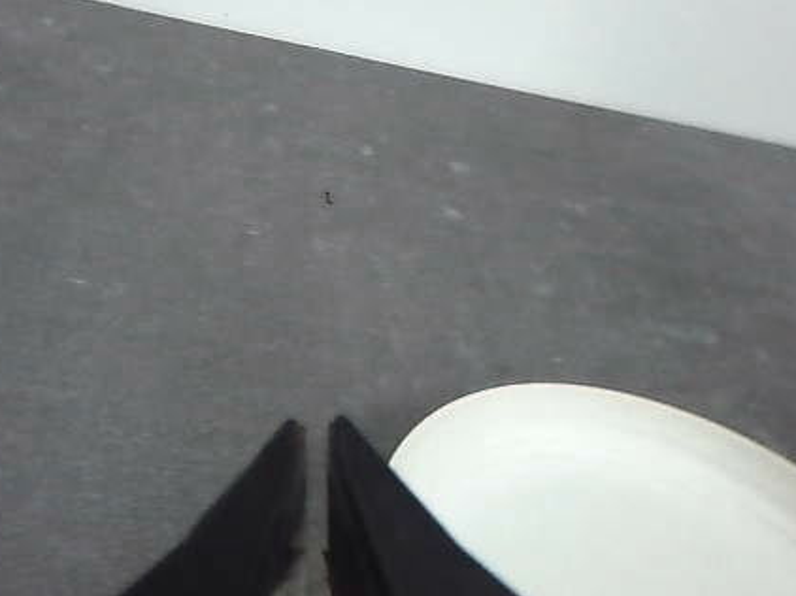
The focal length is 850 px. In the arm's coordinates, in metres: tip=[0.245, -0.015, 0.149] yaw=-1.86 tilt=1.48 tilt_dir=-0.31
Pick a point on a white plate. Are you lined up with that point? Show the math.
White plate: at (644, 542)
Going straight down, the gripper lands: below the image
Offset right in the image ≈ 0.146 m
Offset up in the image ≈ 0.131 m
Image right, in the arm's axes = (cos(yaw), sin(yaw)) = (cos(-1.86), sin(-1.86)) = (-0.285, -0.958)
Image up, in the arm's axes = (-sin(yaw), cos(yaw)) = (0.958, -0.285)
Move = offset right × image right + offset up × image up = 0.146 × (-0.285, -0.958) + 0.131 × (0.958, -0.285) = (0.084, -0.177) m
New position = tip + move = (0.245, -0.015) + (0.084, -0.177) = (0.329, -0.192) m
Length of the move = √(0.084² + (-0.177)²) = 0.196 m
Lined up (within 0.02 m)? 0.196 ≥ 0.02, so no
